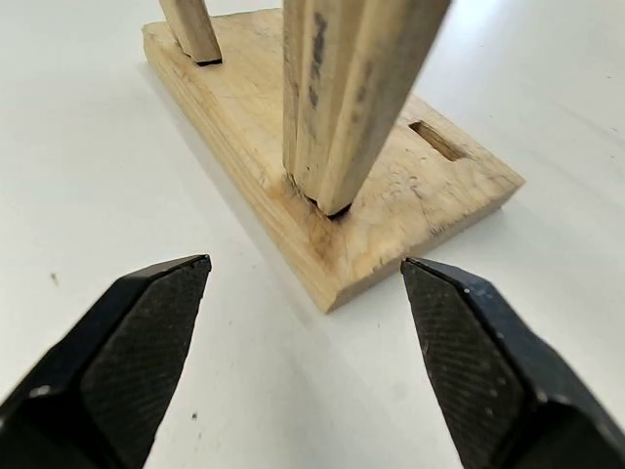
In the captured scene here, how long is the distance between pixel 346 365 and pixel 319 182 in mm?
80

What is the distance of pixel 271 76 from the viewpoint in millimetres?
201

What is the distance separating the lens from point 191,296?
0.294ft

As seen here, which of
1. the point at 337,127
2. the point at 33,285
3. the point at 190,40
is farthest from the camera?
the point at 190,40

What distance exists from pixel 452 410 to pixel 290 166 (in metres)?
0.115

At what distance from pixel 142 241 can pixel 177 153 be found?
0.066 m

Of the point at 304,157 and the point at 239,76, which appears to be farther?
the point at 239,76

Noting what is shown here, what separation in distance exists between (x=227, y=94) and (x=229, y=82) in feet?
0.043

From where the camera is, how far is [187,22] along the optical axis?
0.576 ft

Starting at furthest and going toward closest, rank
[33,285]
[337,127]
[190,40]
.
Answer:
[190,40]
[33,285]
[337,127]

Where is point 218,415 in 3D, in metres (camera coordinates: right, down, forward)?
(-0.036, 0.063, 0.114)

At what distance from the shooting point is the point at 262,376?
123 millimetres

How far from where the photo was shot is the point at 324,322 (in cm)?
13.8

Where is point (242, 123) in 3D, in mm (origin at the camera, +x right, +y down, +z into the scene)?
(-40, -73, 171)

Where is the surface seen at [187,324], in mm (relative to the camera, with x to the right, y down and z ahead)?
(-36, 22, 86)

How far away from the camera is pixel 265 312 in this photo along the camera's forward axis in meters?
0.138

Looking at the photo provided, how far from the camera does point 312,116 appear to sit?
0.098m

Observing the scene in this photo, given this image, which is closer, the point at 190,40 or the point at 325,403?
the point at 325,403

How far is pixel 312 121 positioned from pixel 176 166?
0.372ft

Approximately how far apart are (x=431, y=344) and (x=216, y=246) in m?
0.113

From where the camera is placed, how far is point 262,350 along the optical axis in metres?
0.129

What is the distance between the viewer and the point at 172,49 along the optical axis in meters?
0.201
